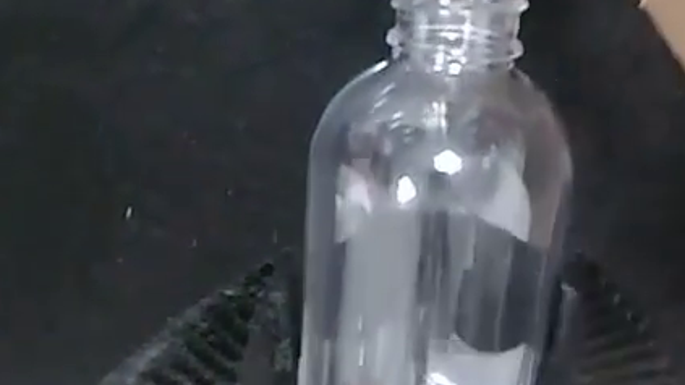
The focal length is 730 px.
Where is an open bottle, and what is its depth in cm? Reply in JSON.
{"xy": [433, 169], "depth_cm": 10.3}
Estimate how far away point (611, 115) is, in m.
0.135
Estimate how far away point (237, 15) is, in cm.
13.2
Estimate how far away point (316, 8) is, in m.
0.130
